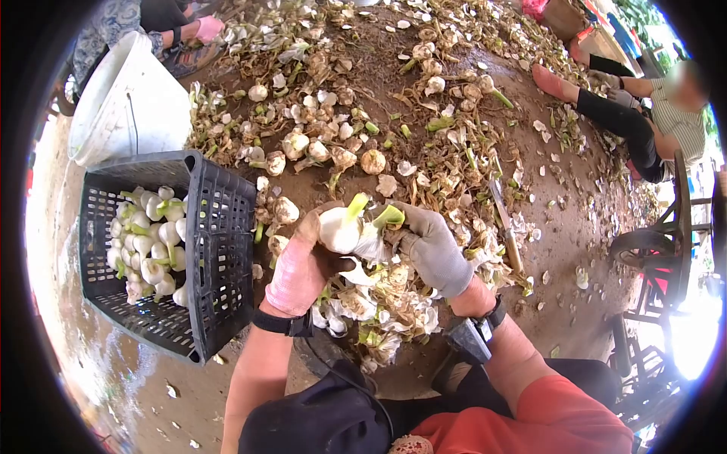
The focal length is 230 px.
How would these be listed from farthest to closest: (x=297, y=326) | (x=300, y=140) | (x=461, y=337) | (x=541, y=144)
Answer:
1. (x=541, y=144)
2. (x=300, y=140)
3. (x=297, y=326)
4. (x=461, y=337)

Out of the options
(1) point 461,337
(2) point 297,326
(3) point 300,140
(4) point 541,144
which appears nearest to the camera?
(1) point 461,337

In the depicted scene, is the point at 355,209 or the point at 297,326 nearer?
the point at 355,209

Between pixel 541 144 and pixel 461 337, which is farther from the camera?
pixel 541 144

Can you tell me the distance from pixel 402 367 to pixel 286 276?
1.347 ft

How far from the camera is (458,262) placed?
249 mm

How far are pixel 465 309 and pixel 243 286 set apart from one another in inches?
16.14

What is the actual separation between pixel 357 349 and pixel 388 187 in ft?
1.160

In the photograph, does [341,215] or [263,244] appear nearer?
[341,215]

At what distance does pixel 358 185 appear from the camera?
0.476 meters

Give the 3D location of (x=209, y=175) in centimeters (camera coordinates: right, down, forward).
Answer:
(-23.3, -6.7, 25.8)

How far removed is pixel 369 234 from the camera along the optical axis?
0.270 metres

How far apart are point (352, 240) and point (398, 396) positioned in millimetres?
475

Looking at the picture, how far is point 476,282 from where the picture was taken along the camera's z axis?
0.836 ft

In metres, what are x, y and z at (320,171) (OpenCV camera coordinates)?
(-0.117, -0.108, 0.464)

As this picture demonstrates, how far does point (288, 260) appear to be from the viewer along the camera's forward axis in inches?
9.11

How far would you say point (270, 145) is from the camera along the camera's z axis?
451mm

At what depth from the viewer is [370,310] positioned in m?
0.404

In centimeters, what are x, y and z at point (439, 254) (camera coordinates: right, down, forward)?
(6.7, 3.3, 24.3)

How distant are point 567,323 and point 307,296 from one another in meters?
0.883

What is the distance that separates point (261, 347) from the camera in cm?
22.2

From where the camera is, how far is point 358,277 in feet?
1.261

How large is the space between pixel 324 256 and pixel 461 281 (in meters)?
0.174
